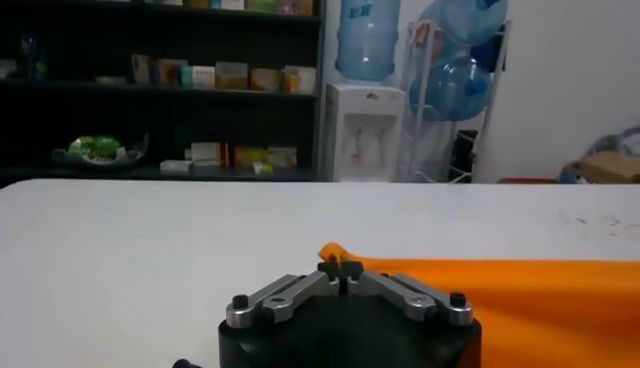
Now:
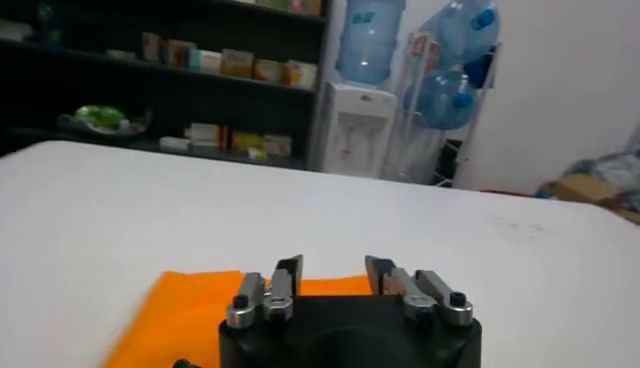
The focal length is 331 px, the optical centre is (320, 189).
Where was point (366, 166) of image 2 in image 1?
[379, 168]
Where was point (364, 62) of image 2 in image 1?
[365, 58]
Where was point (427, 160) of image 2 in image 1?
[441, 154]
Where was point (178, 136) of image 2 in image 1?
[179, 158]
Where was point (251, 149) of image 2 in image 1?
[256, 163]
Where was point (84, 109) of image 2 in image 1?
[78, 141]
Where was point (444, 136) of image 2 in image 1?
[456, 127]
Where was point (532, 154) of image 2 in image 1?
[551, 136]
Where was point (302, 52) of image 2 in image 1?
[299, 56]
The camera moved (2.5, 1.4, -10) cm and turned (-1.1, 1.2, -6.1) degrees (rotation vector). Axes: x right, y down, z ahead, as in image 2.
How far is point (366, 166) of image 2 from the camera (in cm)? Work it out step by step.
Match in image 1: (379, 168)
Lens distortion: small
Corrected for the turn = (379, 168) rotated by (1.1, -1.2, 6.1) degrees = (374, 168)
Shift in x = 374 − 366 = 8 px, too small to triangulate
Depth by eye ≈ 163.7 cm
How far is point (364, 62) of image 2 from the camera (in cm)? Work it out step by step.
Match in image 1: (365, 58)
Lens distortion: small
Corrected for the turn = (365, 58) rotated by (1.1, -1.2, 6.1) degrees = (372, 56)
Shift in x = 372 − 364 = 8 px, too small to triangulate
Depth by eye ≈ 151.0 cm
